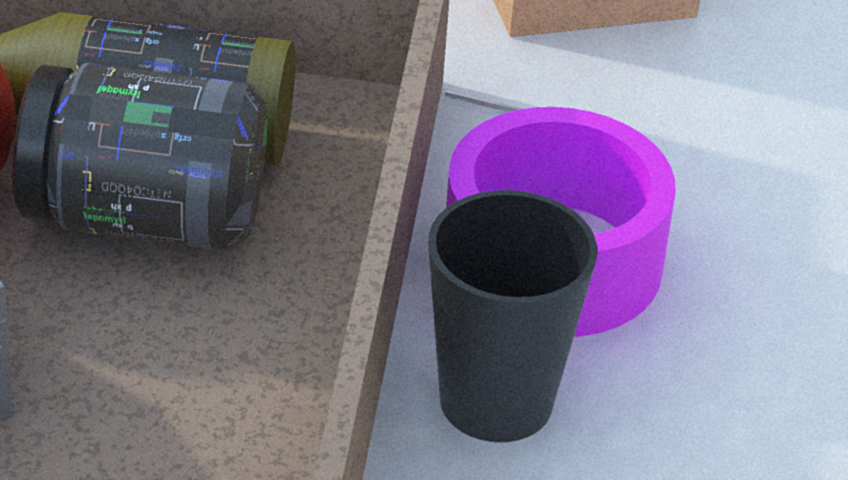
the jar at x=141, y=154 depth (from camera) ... 1062 mm
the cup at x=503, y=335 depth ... 993 mm
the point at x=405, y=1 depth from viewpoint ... 1180 mm
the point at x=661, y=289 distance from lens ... 1118 mm
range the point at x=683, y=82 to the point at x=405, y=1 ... 146 mm
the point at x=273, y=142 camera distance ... 1130 mm
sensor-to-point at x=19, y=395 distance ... 1043 mm
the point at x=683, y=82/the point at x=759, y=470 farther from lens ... the point at x=683, y=82
